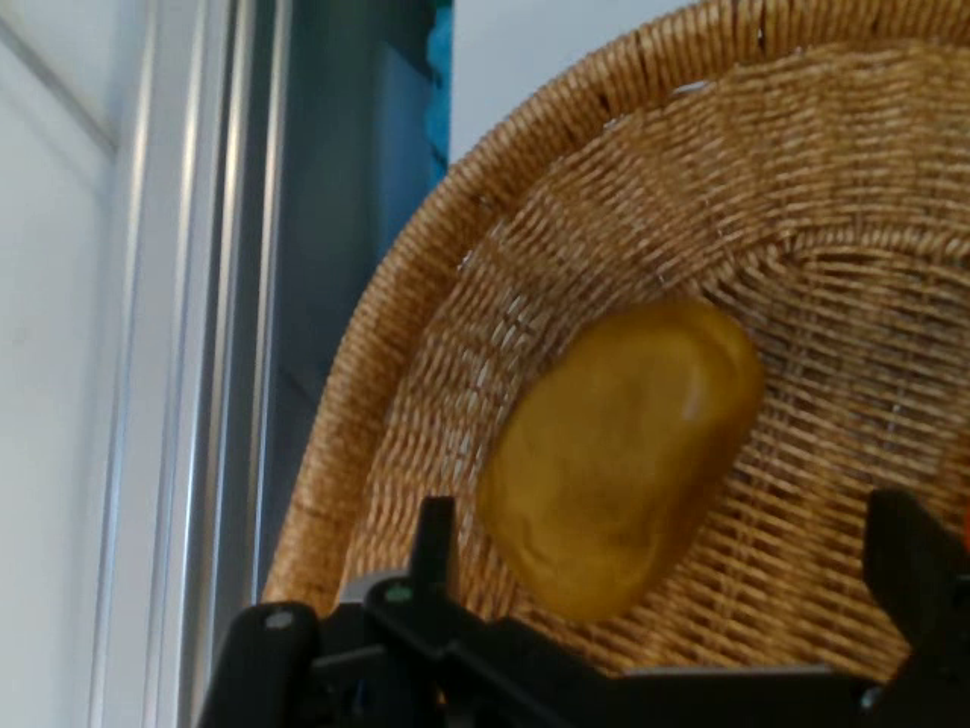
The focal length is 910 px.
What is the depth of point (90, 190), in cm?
44.4
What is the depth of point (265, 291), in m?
0.436
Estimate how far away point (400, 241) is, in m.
0.242
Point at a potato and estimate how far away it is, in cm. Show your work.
Location: (623, 455)
Edge pixels: (530, 593), (705, 305)
Apparent size = √((705 − 530)² + (593 − 305)²) = 337 px
Real size ≈ 8.7 cm
Depth = focal length × real size ÷ apparent size = 910 × 8.7 ÷ 337 = 23.5 cm
